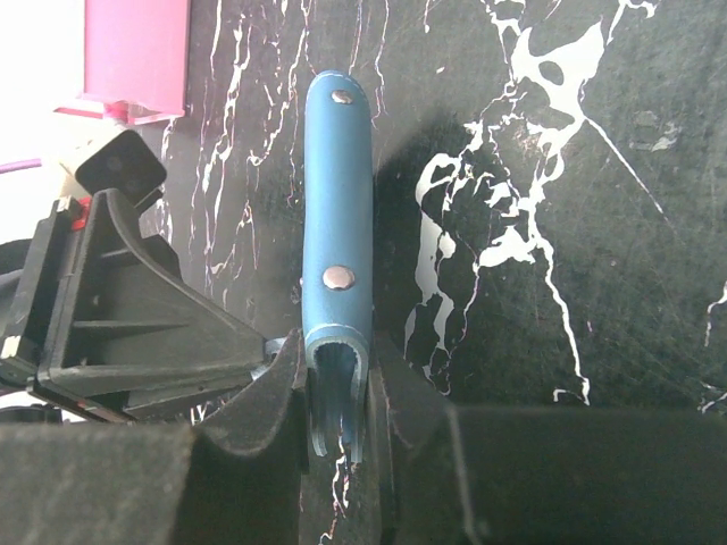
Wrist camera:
distance from camera to the point at column 106, row 201 (inches):
9
deeper of the point at column 77, row 292 and the wallet seen at column 339, row 204:
point at column 77, row 292
shallower of the point at column 384, row 36 and the point at column 509, row 174:
point at column 509, row 174
the wallet seen at column 339, row 204 ↔ the point at column 197, row 50 distance (inches):
11
range to the point at column 563, row 338 (inches):
5
